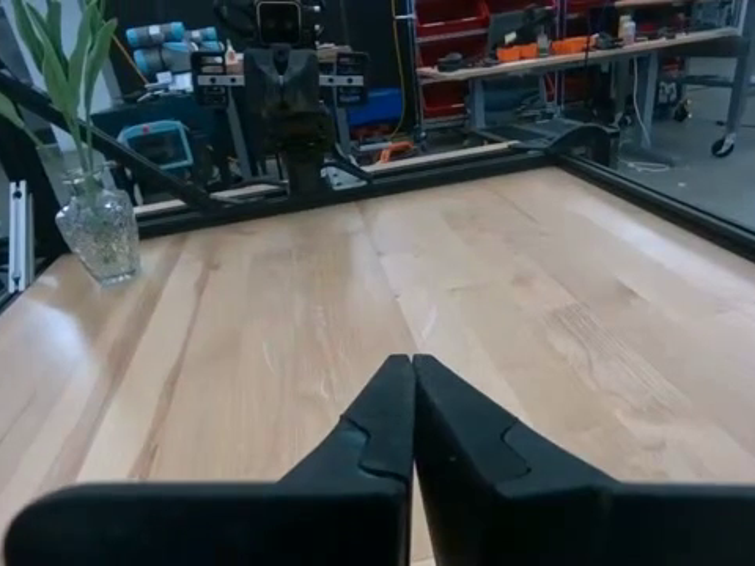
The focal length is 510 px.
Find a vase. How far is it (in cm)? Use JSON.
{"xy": [96, 220], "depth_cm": 55.5}
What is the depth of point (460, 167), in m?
0.76
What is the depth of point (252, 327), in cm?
45.5
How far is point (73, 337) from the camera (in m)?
0.49
